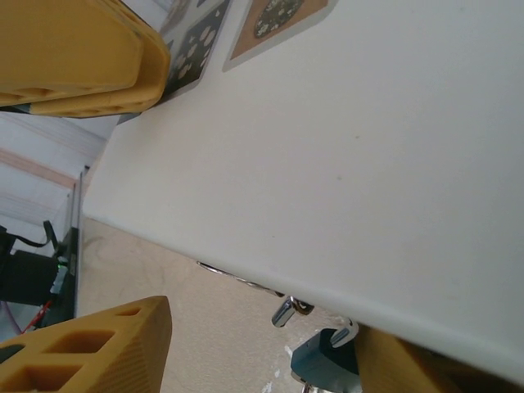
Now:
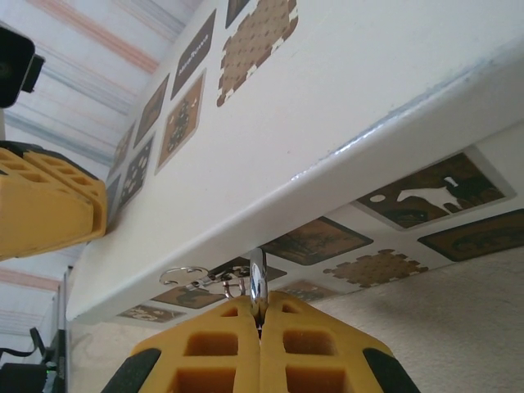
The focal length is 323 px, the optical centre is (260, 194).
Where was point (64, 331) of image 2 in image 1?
[77, 229]
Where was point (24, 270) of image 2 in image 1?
[41, 162]
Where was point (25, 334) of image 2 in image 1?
[39, 224]
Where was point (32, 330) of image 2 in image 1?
[45, 222]
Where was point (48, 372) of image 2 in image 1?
[59, 267]
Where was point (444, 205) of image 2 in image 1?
out of view
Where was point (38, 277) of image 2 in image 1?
[54, 171]
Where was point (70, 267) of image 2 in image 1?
[87, 167]
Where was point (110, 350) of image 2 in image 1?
[124, 258]
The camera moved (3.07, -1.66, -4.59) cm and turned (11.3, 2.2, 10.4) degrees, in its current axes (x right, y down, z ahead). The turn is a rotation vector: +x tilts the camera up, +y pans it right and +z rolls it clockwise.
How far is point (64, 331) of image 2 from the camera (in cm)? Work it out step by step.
In image 1: (77, 229)
Lens distortion: small
With the camera's turn undone = (77, 229) rotated by (-11.3, -2.2, -10.4) degrees = (66, 334)
Parallax in y = 334 - 331 = 3 px, too small to triangulate
Estimated depth ≈ 51.3 cm
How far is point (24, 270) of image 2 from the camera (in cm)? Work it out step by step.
In image 1: (41, 162)
Lens distortion: small
With the camera's turn undone = (41, 162) rotated by (-11.3, -2.2, -10.4) degrees = (23, 269)
Parallax in x = 23 - 24 = -1 px, too small to triangulate
Estimated depth ≈ 67.0 cm
